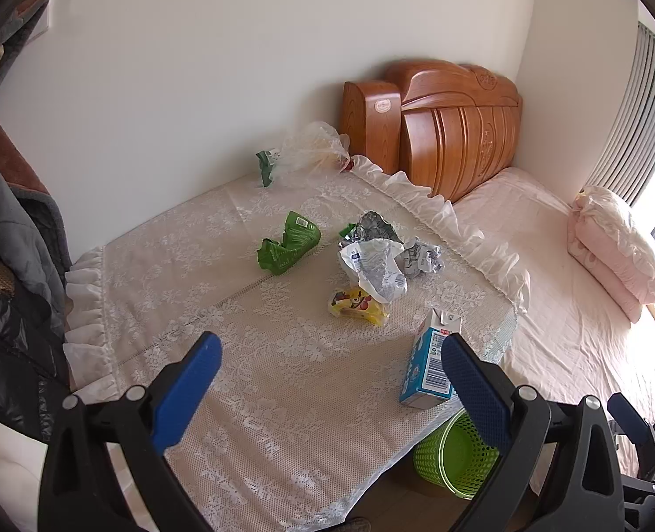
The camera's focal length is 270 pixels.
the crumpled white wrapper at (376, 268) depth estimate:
348 mm
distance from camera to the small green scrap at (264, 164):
528 mm
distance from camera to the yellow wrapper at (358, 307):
341 mm
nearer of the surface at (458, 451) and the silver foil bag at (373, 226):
the silver foil bag at (373, 226)
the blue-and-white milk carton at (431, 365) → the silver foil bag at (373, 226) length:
217 mm
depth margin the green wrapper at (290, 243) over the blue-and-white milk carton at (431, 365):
149 mm
